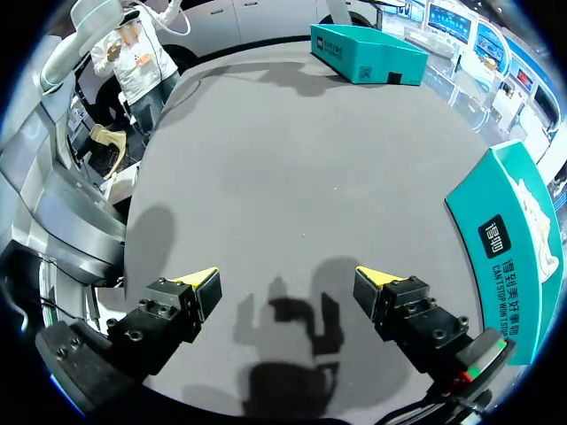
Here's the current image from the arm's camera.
[INFO] distant one of pixel 394,194, pixel 126,205: Pixel 126,205
[INFO] pixel 330,101 depth from viewpoint: 16 inches
[INFO] pixel 230,243 depth value: 10 inches
[INFO] pixel 138,296 distance from pixel 330,101: 23 inches
[INFO] lens-to-pixel 129,202 distance: 24 inches
[INFO] true distance pixel 394,194 to pixel 126,205: 38 inches
[INFO] pixel 316,66 depth (from camera): 20 inches
